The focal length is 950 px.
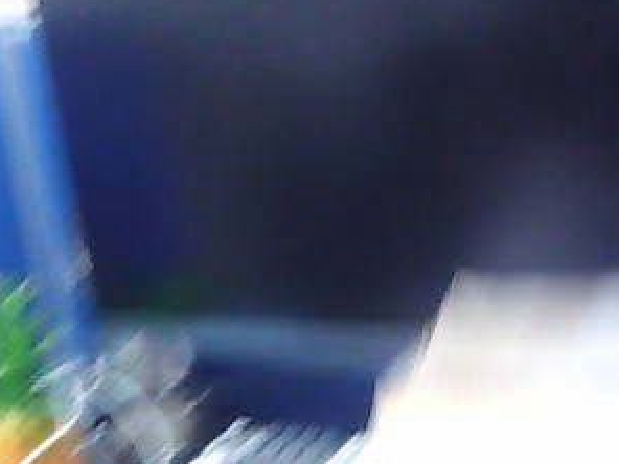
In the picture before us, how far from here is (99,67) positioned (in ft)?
2.393

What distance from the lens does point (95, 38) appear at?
2.378 ft

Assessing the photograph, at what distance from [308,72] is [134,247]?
0.216m

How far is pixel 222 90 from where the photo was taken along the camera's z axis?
67.8 cm

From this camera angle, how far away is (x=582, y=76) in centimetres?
55.7

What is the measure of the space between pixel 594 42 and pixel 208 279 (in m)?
0.326

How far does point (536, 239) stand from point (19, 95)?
57.3 centimetres

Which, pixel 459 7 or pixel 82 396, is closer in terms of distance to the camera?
pixel 459 7

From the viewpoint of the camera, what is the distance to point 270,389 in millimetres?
874

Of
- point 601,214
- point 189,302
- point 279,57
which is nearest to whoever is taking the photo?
point 601,214

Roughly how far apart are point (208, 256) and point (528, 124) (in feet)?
0.865

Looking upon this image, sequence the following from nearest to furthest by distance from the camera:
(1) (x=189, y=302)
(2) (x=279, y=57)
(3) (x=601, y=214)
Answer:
1. (3) (x=601, y=214)
2. (2) (x=279, y=57)
3. (1) (x=189, y=302)

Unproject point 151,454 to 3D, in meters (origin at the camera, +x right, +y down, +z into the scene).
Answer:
(-0.143, 0.201, 0.840)

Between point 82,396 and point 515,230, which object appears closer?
point 515,230

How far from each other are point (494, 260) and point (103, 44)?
0.335 m

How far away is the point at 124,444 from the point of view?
0.834 m

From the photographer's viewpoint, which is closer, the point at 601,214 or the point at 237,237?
the point at 601,214

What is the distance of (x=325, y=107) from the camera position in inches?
25.25

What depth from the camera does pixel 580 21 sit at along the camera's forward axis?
550 millimetres

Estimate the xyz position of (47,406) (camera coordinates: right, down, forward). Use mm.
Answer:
(-223, 148, 788)

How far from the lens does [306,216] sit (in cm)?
67.0

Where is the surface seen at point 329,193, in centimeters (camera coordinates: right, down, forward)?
(1.3, -2.6, 65.6)
